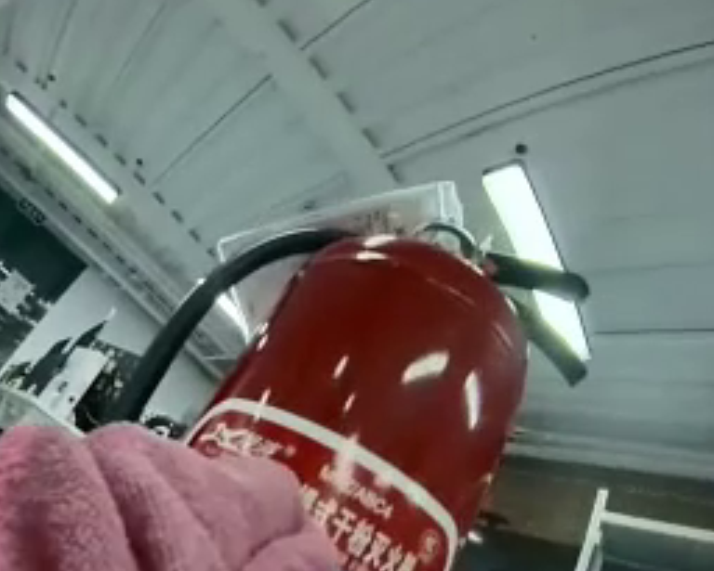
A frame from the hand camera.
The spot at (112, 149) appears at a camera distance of 355.2 centimeters.
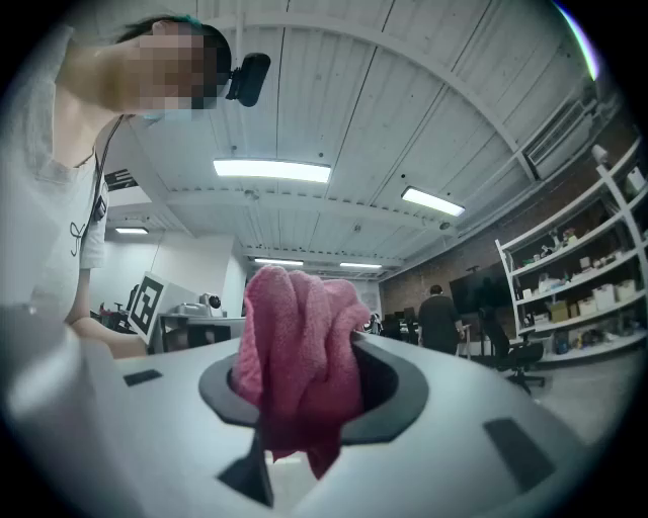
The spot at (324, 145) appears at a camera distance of 160.1 centimeters.
